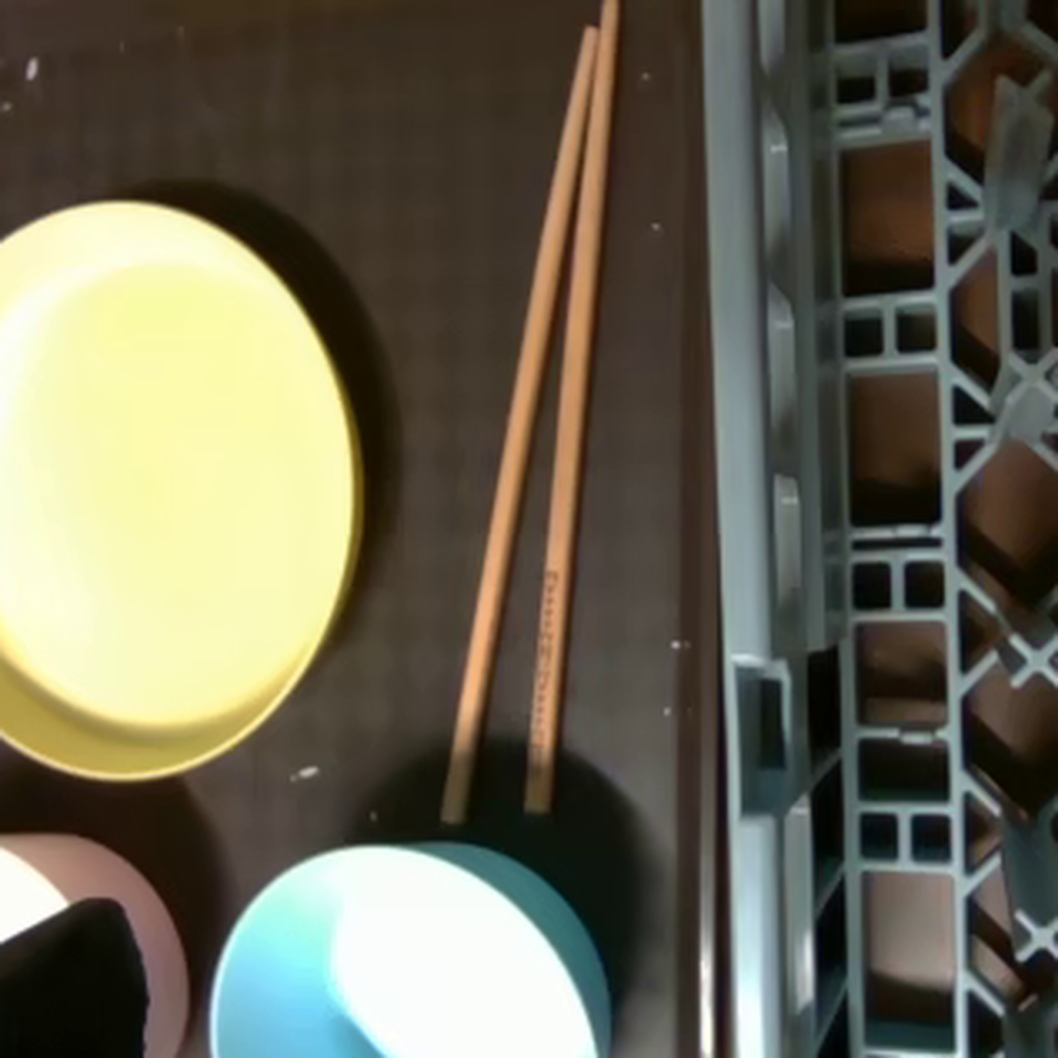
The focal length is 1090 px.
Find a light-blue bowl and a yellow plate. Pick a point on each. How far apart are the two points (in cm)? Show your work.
Light-blue bowl: pixel (408, 989), depth ≈ 34.0 cm
Yellow plate: pixel (125, 455), depth ≈ 36.5 cm
Offset across the image ≈ 19.9 cm
Depth offset = 36.5 - 34.0 = 2.5 cm
Distance = sqrt(offset across the image^2 + depth offset^2) = sqrt(19.9^2 + 2.5^2) = 20.1 cm
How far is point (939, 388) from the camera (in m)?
0.286
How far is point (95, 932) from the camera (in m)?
0.089
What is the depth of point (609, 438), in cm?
31.8
